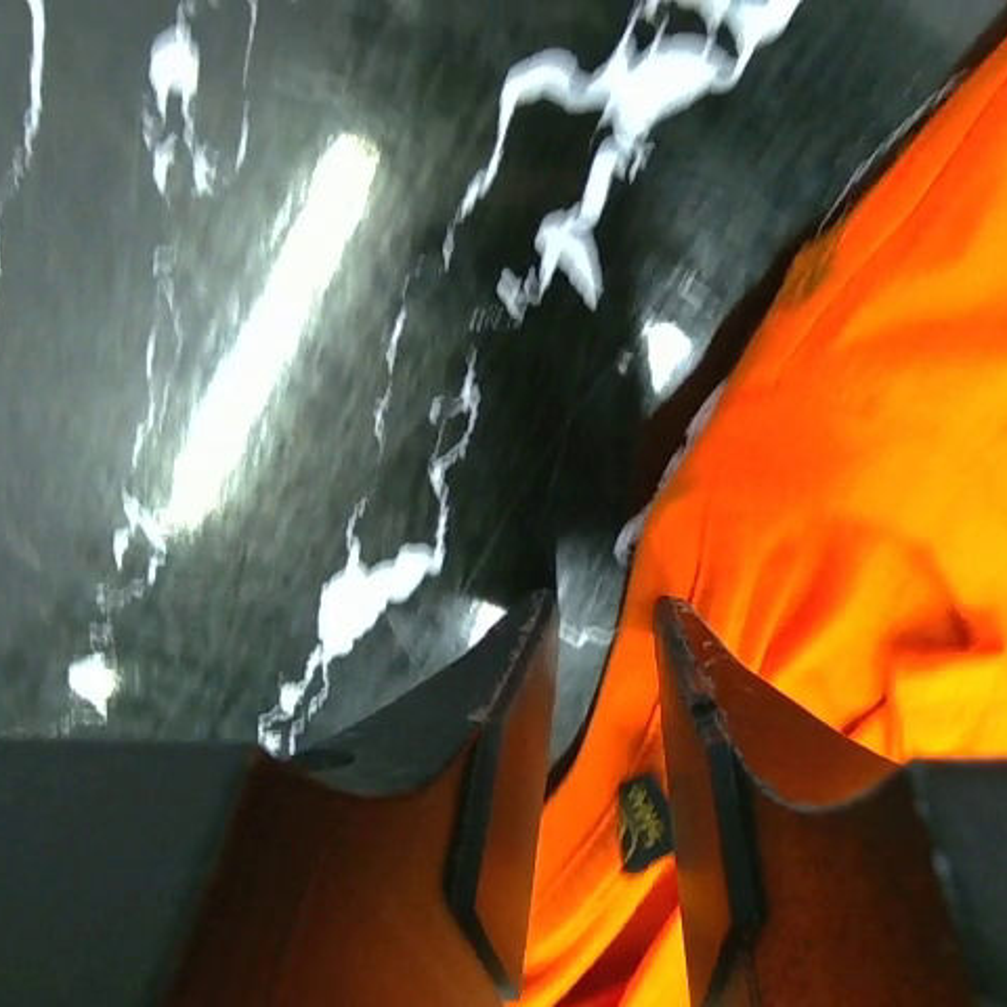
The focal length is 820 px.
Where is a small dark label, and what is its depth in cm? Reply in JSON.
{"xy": [645, 817], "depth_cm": 15.5}
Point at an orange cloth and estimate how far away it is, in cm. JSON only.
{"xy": [972, 508], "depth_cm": 14.8}
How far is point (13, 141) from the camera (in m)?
0.11
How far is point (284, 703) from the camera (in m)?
0.15
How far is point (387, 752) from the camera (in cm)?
7.6
